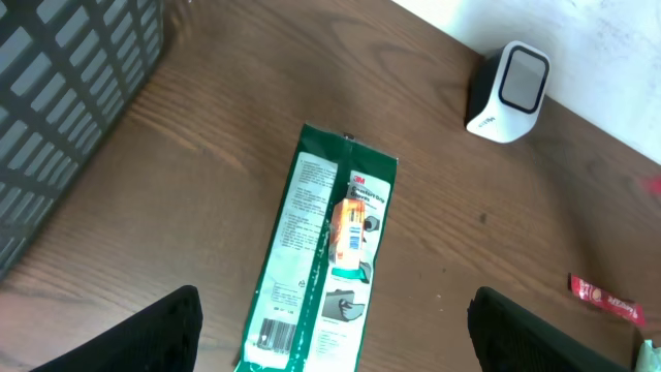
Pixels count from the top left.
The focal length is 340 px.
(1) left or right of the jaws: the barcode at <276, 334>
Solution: left
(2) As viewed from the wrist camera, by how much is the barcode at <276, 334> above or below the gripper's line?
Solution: down by 22.6 cm
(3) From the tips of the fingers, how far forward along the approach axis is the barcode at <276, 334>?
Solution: 18.0 cm
